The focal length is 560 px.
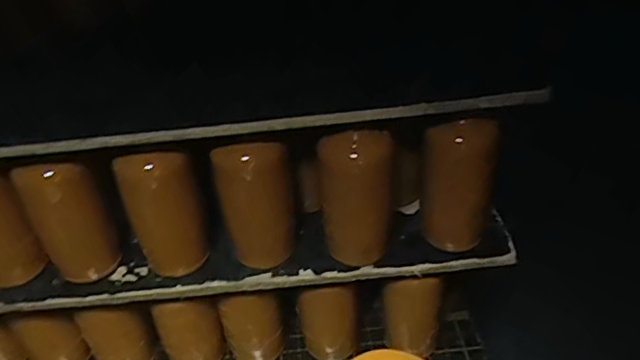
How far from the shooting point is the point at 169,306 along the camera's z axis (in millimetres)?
703

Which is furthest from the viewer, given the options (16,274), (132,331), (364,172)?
(132,331)

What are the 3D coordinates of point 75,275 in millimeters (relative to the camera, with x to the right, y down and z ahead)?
(-288, 112, 661)

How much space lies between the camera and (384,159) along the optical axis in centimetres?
61.1

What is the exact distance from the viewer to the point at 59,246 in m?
0.63

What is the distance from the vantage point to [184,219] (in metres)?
0.63

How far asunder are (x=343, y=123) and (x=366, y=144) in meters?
0.04

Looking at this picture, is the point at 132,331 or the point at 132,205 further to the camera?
the point at 132,331

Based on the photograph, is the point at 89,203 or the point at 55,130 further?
the point at 55,130

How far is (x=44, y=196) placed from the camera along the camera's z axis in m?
0.59

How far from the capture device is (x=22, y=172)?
579 mm

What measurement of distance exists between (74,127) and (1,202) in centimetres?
23.6

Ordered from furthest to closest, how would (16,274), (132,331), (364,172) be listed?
1. (132,331)
2. (16,274)
3. (364,172)

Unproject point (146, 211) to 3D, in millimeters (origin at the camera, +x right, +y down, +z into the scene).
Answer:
(-192, 35, 619)

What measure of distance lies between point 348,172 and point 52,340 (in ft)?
1.60

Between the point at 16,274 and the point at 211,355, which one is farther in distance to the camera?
the point at 211,355

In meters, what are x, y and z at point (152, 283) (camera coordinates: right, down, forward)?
(-0.194, 0.120, 0.650)

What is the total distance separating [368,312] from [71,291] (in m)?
0.45

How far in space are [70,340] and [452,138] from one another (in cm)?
57.2

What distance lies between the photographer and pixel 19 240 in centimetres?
63.0

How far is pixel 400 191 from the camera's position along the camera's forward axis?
690 mm

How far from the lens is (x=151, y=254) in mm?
645

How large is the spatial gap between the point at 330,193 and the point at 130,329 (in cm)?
35.1
